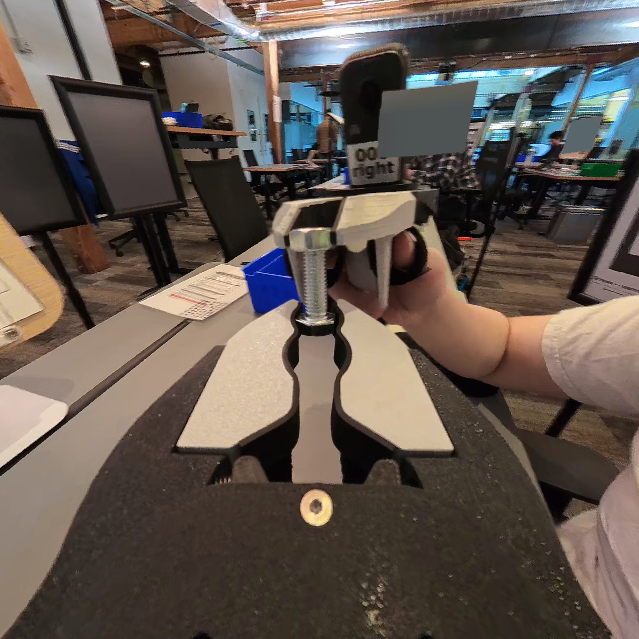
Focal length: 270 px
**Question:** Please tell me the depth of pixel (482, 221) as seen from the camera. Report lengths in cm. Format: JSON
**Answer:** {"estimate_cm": 209.8}

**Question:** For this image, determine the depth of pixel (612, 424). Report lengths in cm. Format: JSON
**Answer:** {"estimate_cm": 119.4}

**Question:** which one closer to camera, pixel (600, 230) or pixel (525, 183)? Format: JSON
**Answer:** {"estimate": "pixel (600, 230)"}

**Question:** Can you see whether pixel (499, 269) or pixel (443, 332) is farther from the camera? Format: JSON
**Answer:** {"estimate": "pixel (499, 269)"}

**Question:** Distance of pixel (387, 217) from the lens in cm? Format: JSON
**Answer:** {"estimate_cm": 10.9}

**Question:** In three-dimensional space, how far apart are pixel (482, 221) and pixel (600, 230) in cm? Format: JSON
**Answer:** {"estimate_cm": 177.0}

